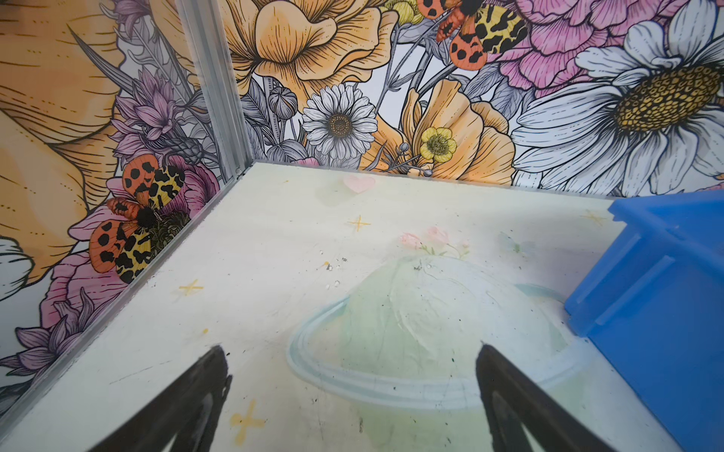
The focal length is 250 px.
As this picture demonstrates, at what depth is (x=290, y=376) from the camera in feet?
0.645

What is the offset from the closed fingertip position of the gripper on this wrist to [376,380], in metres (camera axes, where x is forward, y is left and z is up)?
(0.101, -0.018, -0.066)

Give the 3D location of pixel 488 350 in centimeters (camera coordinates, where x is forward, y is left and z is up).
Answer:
(9.1, -4.9, -4.5)

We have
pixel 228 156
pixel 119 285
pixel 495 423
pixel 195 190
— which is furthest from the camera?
pixel 228 156

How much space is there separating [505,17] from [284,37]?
0.973 ft

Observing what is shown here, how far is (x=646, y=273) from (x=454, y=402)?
0.152 metres

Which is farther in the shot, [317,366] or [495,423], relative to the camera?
[317,366]

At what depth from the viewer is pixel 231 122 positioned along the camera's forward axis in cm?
42.9

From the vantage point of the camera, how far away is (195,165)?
1.292 feet

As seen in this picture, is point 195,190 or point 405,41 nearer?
point 405,41

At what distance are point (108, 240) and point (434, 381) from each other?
1.158 ft

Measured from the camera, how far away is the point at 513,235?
0.321m

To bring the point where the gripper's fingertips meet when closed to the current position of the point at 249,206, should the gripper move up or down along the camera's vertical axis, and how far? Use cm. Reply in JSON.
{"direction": "up", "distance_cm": 6.6}

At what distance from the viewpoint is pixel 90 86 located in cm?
24.5

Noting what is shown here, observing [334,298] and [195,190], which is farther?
[195,190]

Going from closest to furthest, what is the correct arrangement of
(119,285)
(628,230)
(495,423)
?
(495,423)
(628,230)
(119,285)

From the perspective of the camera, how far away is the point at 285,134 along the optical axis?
0.459m

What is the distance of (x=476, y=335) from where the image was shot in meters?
0.224

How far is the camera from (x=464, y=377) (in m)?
0.199

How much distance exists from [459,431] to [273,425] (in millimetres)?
127

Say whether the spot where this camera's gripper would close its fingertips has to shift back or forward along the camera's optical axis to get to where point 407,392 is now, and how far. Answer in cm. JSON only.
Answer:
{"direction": "forward", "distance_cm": 9.6}

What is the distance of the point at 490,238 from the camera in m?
0.315

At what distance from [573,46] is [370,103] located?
0.268 meters

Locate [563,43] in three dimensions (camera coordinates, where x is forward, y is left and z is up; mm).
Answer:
(323, -267, 207)

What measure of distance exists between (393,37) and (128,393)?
447 millimetres

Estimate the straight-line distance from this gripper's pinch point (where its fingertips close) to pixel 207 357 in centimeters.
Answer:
4.9

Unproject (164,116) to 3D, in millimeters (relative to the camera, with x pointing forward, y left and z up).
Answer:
(330, 246, 123)
